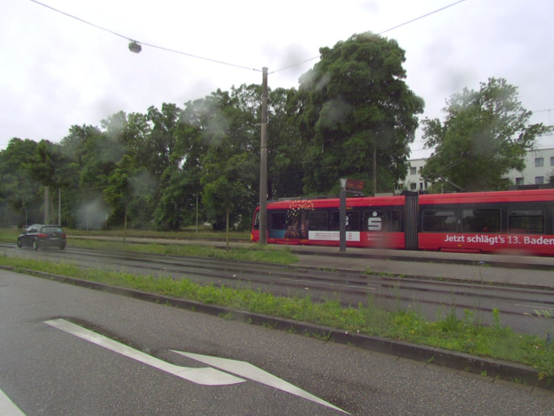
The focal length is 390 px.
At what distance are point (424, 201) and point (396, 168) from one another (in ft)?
58.6

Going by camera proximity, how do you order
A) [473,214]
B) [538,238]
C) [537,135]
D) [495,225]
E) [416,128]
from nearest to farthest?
[538,238]
[495,225]
[473,214]
[416,128]
[537,135]

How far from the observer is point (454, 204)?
20.6 metres

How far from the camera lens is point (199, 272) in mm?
13088

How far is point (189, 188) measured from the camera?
47394mm

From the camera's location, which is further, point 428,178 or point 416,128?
point 428,178

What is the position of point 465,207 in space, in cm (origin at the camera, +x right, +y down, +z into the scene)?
(977, -3, 2016)

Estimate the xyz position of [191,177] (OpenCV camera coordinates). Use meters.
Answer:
(-10.24, -3.49, 46.95)

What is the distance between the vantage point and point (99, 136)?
70.3m

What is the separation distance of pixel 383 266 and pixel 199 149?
1553 inches

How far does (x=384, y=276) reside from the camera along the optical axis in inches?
513

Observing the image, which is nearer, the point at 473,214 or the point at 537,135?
the point at 473,214

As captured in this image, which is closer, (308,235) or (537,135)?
(308,235)

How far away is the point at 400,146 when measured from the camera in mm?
35274

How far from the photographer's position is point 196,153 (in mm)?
49459

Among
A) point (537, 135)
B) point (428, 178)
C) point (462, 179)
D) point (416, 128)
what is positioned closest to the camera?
point (416, 128)

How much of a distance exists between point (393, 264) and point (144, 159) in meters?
46.9

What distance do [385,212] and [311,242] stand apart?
562 cm

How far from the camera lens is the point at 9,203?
38284mm

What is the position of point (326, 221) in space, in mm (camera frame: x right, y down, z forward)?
(3608, 938, 28255)

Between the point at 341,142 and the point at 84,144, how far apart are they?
50.8 metres

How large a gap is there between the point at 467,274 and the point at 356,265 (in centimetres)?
412

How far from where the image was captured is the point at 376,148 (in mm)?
35872
